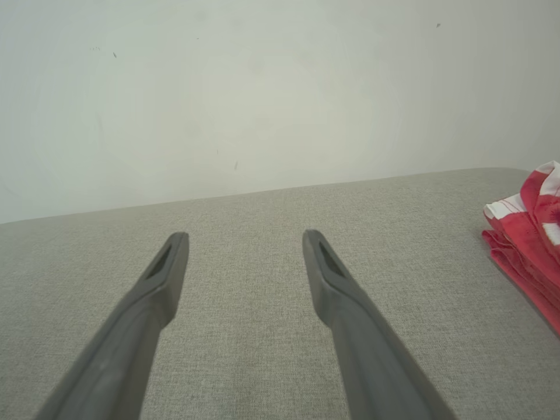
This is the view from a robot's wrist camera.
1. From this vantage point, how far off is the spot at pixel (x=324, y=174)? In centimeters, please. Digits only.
63.1
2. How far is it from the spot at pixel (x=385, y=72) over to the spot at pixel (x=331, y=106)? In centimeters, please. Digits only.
10.7
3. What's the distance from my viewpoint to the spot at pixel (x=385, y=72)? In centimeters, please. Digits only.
54.7
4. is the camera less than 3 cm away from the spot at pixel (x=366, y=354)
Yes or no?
no
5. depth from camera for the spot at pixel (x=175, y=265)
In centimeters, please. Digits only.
8.9
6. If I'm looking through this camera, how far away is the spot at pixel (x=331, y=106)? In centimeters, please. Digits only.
57.6
